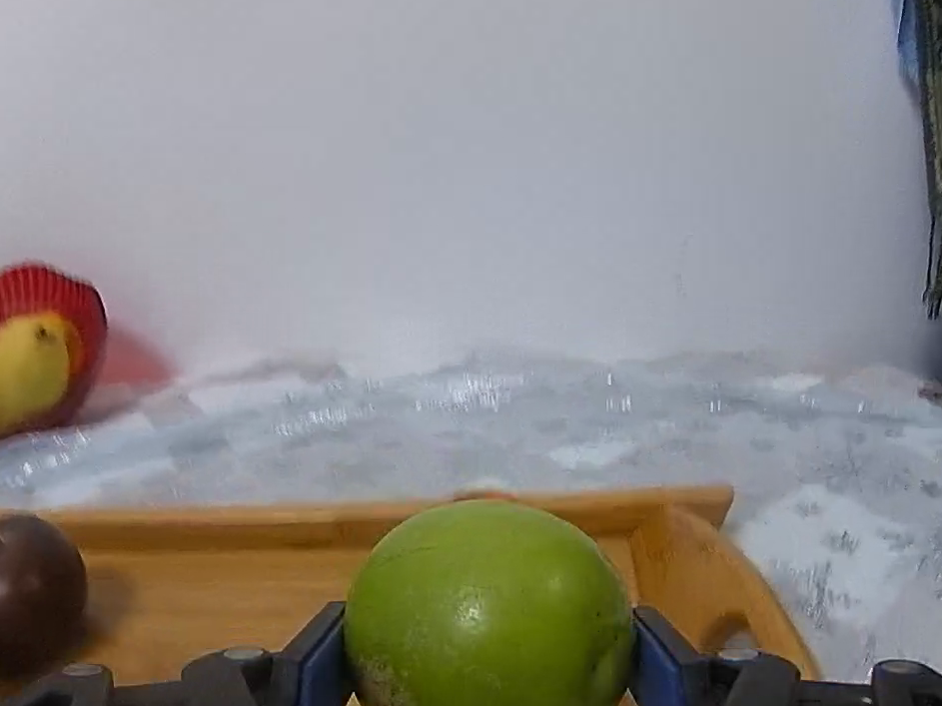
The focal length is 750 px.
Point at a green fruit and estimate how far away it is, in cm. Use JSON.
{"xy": [490, 638], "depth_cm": 11.0}
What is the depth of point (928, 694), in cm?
7.8
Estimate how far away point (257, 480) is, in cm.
38.9
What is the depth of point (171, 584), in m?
0.280
